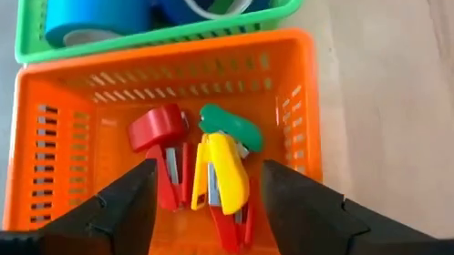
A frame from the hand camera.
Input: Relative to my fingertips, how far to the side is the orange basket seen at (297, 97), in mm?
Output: 39mm to the right.
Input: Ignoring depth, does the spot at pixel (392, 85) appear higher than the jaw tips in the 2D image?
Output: Yes.
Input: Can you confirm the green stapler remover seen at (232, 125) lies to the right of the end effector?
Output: yes
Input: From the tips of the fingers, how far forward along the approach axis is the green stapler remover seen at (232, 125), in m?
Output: Looks like 0.053m.
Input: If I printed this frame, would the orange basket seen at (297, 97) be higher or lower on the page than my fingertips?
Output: The orange basket seen at (297, 97) is higher in the frame.
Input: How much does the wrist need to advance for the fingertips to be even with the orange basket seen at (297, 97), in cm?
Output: Around 2.7cm to go.
